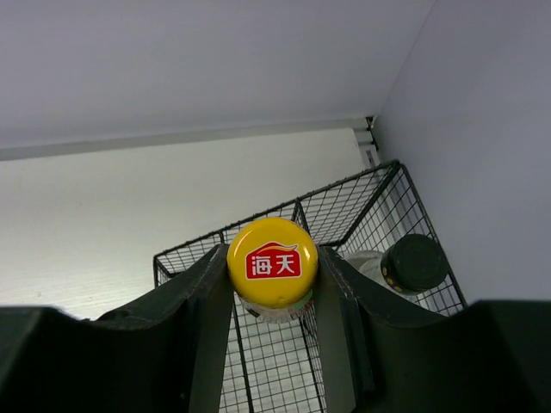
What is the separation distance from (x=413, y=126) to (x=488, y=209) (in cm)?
17.6

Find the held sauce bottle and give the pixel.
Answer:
(273, 261)

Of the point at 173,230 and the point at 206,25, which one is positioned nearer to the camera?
the point at 206,25

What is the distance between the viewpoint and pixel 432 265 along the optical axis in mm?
181

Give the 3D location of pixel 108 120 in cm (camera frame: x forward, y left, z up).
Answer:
(51.9, 25.3, 13.1)

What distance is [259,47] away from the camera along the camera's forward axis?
449 mm

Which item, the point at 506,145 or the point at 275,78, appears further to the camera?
the point at 275,78

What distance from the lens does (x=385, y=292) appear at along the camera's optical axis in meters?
0.086

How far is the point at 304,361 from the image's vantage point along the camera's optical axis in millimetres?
69

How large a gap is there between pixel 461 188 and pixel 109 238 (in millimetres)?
471

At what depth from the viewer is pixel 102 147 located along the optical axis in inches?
21.18

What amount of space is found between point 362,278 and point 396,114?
512mm

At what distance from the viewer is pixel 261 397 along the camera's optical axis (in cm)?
39.5

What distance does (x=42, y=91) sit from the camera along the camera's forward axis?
17.90 inches

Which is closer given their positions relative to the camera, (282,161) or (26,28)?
(26,28)

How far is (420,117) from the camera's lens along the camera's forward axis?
0.486 meters

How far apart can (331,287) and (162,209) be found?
1.436 ft

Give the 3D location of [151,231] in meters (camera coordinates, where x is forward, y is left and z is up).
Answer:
(0.478, 0.170, -0.037)
